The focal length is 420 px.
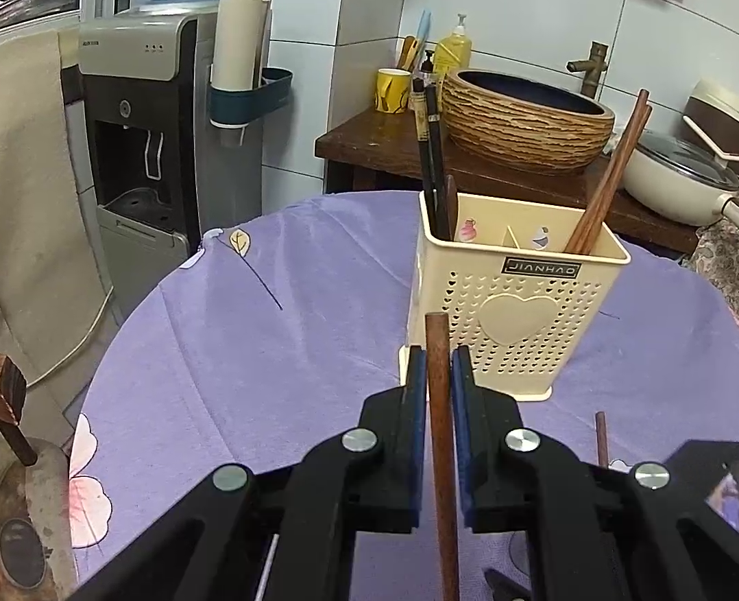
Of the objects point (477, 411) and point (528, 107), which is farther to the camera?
point (528, 107)

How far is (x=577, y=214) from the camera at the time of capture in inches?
11.52

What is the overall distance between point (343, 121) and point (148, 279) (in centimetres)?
58.1

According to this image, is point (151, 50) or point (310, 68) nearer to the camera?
point (151, 50)

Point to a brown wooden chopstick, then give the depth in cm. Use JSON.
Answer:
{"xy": [442, 464], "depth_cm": 11.8}

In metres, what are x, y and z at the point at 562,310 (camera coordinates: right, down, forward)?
(0.133, 0.009, 0.271)

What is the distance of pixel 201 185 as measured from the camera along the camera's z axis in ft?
2.471

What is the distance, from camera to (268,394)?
1.079 feet

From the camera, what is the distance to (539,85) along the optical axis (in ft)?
2.937

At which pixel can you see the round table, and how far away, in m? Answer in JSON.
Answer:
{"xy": [273, 355], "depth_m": 0.360}

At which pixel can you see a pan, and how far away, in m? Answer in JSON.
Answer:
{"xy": [684, 176], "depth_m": 0.570}

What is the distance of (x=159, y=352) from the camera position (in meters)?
0.345

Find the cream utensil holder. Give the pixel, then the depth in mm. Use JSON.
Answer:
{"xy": [506, 313], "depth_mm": 272}

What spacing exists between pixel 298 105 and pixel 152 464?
0.778 metres

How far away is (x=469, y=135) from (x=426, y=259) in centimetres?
61.1

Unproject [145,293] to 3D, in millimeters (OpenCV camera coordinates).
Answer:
(-548, -1, 924)

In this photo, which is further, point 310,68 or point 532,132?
point 310,68

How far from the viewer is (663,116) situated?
2.869 feet

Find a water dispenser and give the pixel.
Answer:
(163, 135)

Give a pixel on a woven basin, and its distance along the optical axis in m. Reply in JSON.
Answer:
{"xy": [526, 121], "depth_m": 0.661}

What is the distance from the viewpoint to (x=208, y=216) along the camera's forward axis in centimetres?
81.2

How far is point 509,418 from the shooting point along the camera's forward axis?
0.088 m

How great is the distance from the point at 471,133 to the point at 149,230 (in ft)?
2.261
